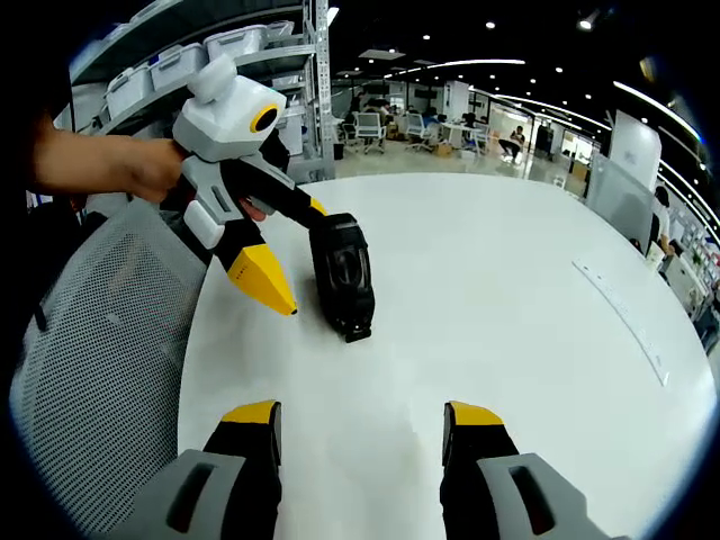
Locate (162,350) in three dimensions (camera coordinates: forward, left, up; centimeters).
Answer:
(18.7, 22.1, -7.0)

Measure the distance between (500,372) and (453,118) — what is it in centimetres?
587.2

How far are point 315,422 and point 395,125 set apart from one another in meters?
5.505

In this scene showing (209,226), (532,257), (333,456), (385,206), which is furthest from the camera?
(385,206)

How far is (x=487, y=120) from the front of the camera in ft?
12.672

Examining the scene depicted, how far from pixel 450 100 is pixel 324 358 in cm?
597.7

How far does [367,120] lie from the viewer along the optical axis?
3.983 m

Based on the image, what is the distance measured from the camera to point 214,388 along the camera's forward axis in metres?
0.170

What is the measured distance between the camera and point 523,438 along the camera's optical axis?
0.425 ft

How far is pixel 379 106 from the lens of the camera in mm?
4151

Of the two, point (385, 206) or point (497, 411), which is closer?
point (497, 411)

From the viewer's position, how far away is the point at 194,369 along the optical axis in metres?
0.182

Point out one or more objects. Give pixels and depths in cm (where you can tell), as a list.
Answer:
- tape measure (342, 271): 19.2 cm
- grey mesh chair (100, 359)

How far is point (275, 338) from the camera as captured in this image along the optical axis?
21.4cm

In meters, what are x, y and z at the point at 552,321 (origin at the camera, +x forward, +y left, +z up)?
(0.213, -0.223, -0.040)

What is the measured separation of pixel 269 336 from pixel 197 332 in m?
0.094

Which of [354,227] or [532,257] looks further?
[532,257]

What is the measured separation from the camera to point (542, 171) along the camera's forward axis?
343.0 cm
